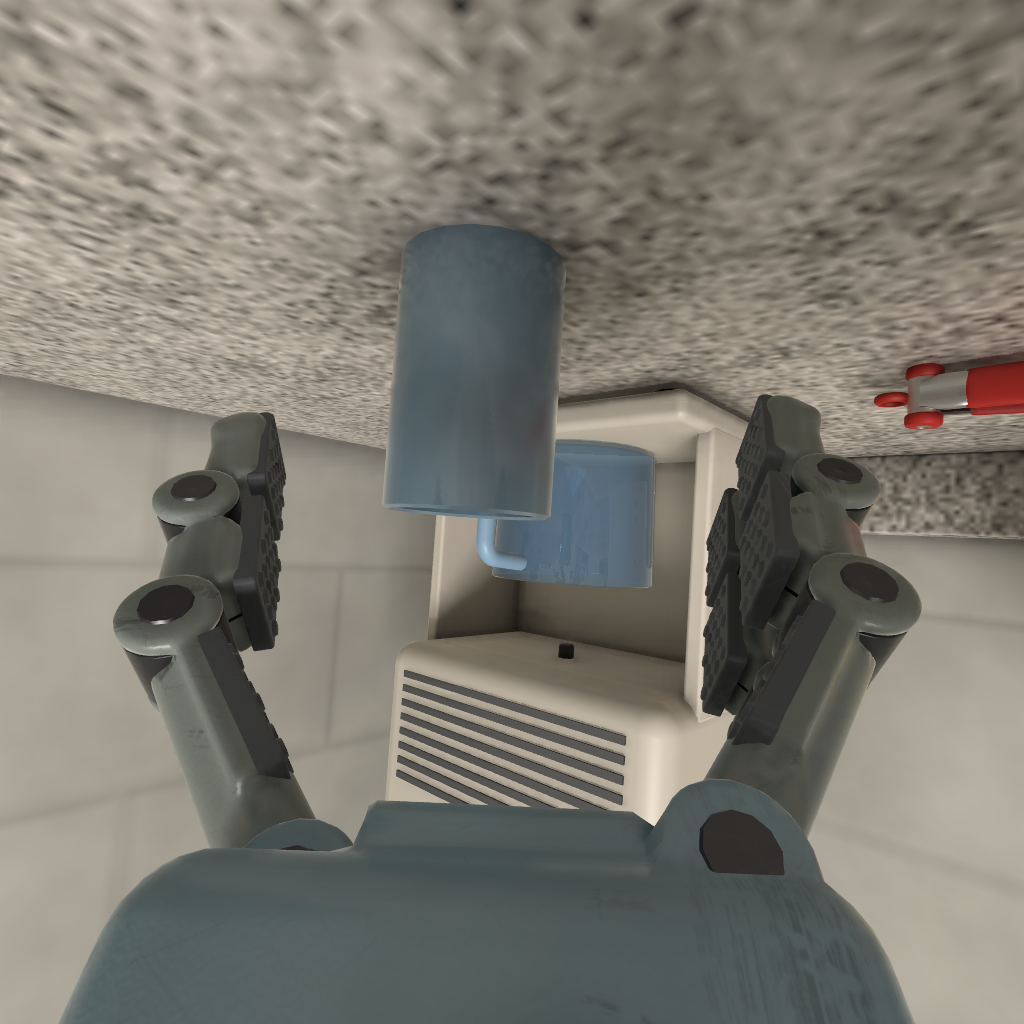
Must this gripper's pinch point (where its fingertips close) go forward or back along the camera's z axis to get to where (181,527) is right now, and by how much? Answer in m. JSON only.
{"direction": "back", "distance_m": 0.035}

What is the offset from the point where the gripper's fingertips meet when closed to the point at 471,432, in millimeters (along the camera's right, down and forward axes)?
(-12, -13, 44)

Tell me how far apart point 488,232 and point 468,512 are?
4.07 inches

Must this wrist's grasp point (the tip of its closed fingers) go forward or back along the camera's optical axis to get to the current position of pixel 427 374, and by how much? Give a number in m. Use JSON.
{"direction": "forward", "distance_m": 0.048}

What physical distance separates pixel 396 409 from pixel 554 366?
0.056 meters

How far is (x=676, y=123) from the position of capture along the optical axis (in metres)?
0.141

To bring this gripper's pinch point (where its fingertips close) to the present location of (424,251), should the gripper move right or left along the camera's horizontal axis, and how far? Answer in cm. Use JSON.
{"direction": "left", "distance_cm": 2.8}

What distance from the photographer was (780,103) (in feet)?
0.437

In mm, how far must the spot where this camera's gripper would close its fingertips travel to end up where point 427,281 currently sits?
86

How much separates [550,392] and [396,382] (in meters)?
0.052

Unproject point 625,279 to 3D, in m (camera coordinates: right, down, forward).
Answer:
(0.042, -0.086, 0.224)

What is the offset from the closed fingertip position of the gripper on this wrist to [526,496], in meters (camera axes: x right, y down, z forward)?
(0.006, 0.006, 0.051)

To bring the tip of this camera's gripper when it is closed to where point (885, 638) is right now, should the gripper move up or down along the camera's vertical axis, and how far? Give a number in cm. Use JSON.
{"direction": "down", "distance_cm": 2.9}

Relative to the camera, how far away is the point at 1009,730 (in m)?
0.478

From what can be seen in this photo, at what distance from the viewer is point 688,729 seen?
1.139 ft

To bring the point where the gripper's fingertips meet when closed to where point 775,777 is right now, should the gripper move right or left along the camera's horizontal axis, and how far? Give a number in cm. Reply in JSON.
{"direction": "right", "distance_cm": 3.0}

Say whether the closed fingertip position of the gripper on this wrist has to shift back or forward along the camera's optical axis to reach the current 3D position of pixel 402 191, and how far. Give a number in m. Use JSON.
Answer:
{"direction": "forward", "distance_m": 0.032}

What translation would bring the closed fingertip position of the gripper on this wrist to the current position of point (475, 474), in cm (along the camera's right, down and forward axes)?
(-1.0, 0.0, 4.3)

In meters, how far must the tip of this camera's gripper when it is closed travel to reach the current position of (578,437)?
0.275

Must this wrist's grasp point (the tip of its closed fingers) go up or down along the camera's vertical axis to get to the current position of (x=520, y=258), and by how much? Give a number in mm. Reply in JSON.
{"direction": "up", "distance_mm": 70}
